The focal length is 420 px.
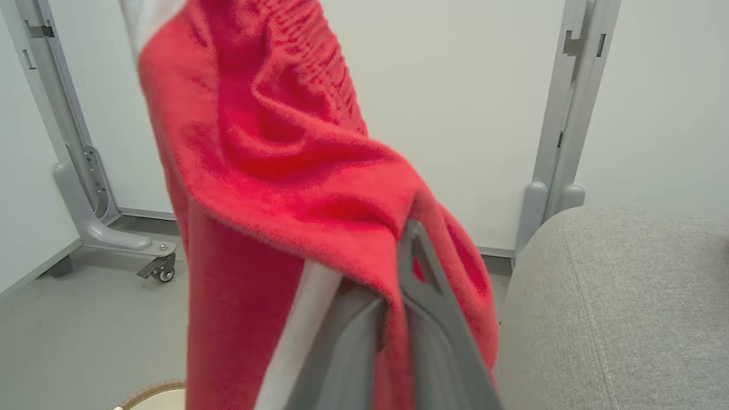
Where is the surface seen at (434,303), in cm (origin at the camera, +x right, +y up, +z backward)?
(1.3, -1.9, -7.8)

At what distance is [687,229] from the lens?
40.0 centimetres

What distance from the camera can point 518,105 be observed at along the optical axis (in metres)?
0.704

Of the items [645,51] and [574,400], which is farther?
[645,51]

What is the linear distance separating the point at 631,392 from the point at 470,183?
546mm

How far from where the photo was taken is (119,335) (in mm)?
777

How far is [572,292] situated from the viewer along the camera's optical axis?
0.378m

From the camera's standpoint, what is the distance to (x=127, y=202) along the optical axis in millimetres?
1005

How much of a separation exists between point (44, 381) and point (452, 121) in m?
0.825

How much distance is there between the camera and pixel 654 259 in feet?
1.210

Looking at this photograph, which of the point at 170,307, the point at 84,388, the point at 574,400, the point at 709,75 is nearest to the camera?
the point at 574,400

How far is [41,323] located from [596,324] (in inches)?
37.37

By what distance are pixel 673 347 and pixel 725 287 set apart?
0.090 m

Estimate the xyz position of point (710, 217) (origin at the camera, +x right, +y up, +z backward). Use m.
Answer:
(0.366, -0.014, -0.418)

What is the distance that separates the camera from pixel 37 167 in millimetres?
787

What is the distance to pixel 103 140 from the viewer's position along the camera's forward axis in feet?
3.056

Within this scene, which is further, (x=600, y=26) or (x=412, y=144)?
(x=412, y=144)

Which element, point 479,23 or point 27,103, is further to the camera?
point 27,103

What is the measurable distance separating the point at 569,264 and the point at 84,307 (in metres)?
0.892

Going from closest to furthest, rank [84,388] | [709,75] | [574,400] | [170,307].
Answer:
[574,400] → [709,75] → [84,388] → [170,307]

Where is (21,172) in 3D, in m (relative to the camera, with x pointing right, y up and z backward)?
(-0.626, 0.060, -0.759)

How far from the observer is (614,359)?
298mm

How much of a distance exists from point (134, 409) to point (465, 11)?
71.4cm
